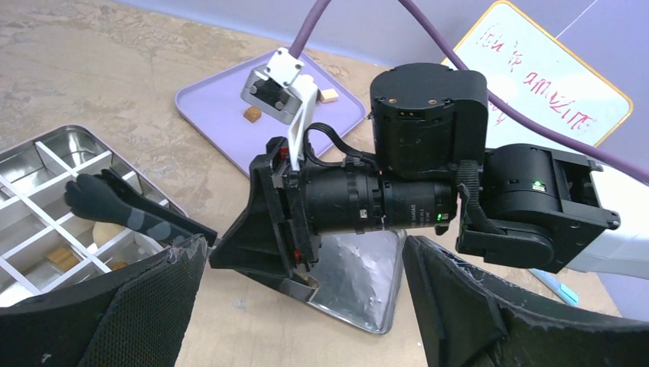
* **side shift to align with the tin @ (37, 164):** left by 30.7 cm
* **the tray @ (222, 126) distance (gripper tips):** 41.0 cm
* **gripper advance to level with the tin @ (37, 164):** 17.2 cm
